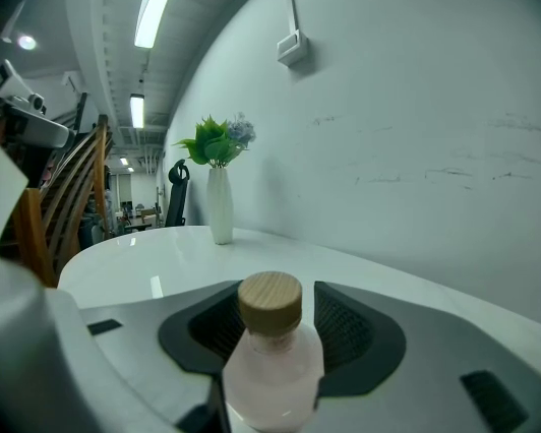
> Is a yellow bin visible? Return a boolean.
false
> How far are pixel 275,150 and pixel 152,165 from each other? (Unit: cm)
587.2 centimetres
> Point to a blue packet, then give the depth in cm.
no blue packet in this image
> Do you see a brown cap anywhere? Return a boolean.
true
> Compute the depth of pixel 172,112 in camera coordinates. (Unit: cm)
246.0 centimetres
